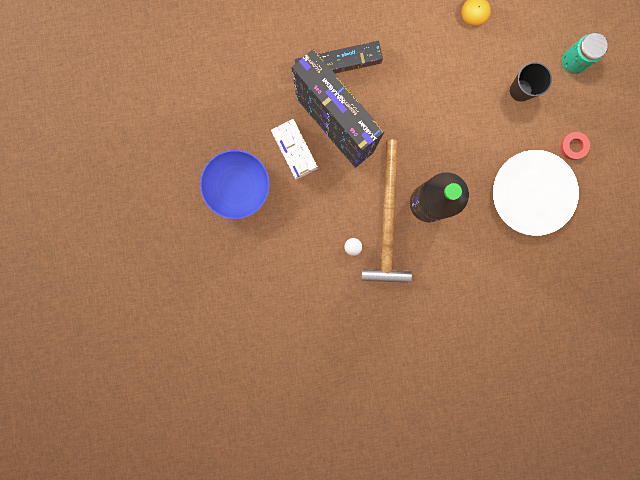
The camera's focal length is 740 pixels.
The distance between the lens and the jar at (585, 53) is 1.55 m.
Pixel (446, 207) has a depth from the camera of 1.41 m.
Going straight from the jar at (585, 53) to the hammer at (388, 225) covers 0.55 m.
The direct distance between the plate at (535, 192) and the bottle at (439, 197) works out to 0.38 m.
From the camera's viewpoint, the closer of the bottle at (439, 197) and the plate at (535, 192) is the bottle.
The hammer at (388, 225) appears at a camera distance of 1.65 m.
